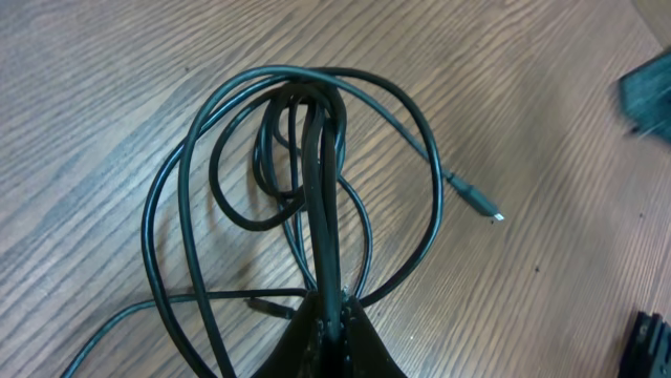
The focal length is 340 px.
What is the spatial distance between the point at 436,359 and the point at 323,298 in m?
0.24

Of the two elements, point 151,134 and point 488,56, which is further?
point 488,56

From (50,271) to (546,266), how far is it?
41.2 centimetres

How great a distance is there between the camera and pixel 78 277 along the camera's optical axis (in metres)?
0.20

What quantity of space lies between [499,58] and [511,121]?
0.243 feet

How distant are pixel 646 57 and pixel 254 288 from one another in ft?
2.13

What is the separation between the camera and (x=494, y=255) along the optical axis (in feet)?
1.06

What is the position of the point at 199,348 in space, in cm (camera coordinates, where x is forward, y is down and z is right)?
(21.5, 10.0, -8.7)

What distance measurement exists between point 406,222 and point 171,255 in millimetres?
182

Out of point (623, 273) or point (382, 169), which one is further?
point (623, 273)

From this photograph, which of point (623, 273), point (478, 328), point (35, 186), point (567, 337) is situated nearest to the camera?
point (35, 186)

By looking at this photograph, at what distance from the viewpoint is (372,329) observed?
0.235ft

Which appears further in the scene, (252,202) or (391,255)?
(391,255)

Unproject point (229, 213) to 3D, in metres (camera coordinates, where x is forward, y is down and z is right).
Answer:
(0.229, 0.016, -0.072)

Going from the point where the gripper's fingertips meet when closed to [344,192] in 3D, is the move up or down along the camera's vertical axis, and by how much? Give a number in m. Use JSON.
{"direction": "up", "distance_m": 0.031}

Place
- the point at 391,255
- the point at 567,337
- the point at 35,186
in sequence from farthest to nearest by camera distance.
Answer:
the point at 567,337 → the point at 391,255 → the point at 35,186

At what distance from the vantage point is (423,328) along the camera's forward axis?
27.9 cm

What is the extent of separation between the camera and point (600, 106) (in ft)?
1.44

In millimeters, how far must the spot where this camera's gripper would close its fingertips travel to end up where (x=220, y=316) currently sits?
156

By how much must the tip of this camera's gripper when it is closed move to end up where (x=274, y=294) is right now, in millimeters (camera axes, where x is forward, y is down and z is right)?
(142, 39, -42)

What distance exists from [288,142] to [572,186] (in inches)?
13.18

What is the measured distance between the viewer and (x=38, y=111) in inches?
8.06

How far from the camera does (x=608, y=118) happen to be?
1.449ft

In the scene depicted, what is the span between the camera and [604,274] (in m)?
0.38

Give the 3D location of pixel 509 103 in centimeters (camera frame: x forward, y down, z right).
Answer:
(37.0, -9.4, 18.9)

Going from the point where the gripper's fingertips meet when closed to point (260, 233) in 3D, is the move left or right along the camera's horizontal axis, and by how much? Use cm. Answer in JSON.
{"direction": "left", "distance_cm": 5.3}

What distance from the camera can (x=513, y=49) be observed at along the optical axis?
39.0cm
